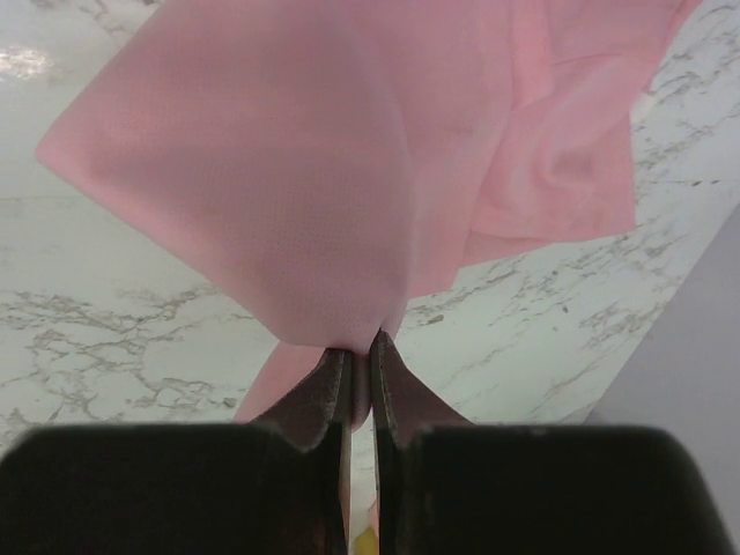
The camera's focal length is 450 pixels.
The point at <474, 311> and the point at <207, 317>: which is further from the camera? The point at <474, 311> is the more distant one.
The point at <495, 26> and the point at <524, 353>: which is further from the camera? The point at <524, 353> is the more distant one.
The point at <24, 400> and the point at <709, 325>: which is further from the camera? The point at <709, 325> is the more distant one.
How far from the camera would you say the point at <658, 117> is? Somewhere near 0.312 meters.
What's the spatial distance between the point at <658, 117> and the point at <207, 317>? Roughly 0.329 meters.
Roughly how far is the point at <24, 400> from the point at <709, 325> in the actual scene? About 0.586 meters.
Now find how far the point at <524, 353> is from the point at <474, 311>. The distance is about 0.108 meters.
